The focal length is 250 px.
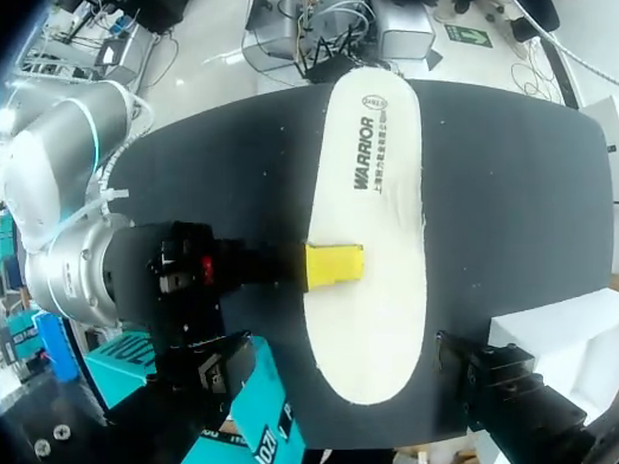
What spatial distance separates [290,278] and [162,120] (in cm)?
159.2

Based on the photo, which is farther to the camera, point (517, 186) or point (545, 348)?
point (517, 186)

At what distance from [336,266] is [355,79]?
13.3 cm

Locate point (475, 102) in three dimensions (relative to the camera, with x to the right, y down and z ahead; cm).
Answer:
(25.1, -21.6, 29.3)

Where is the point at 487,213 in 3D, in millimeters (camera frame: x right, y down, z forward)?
(261, -33, 303)

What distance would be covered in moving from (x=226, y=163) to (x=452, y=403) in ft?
1.908

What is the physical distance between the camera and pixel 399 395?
345 mm

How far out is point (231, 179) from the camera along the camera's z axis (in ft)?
1.224

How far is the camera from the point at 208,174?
0.381m

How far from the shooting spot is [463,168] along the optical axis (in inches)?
12.06

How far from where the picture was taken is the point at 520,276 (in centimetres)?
29.4

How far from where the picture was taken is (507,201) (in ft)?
0.964

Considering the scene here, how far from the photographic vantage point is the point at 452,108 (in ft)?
0.992

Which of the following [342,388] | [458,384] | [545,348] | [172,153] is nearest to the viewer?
[458,384]

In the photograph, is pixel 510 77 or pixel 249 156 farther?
pixel 510 77

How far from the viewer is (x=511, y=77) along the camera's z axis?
2.795ft

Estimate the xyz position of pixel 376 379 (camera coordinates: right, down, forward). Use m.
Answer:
(0.045, 0.105, 0.150)

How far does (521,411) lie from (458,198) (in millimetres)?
335

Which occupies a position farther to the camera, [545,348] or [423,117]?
[423,117]

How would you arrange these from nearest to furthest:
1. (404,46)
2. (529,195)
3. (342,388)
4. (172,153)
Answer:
(342,388)
(529,195)
(172,153)
(404,46)

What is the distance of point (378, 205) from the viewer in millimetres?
155

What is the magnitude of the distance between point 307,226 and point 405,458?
167.8 centimetres

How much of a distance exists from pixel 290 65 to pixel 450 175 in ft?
3.275
